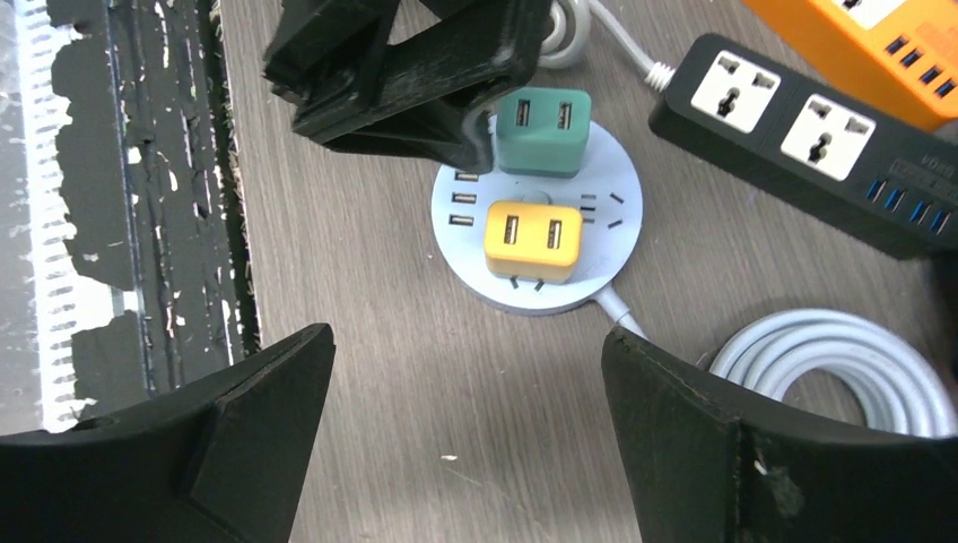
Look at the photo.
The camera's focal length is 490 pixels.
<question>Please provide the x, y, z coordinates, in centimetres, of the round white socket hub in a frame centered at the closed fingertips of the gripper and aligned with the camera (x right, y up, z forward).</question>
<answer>(6.9, 6.1, 9.9)</answer>
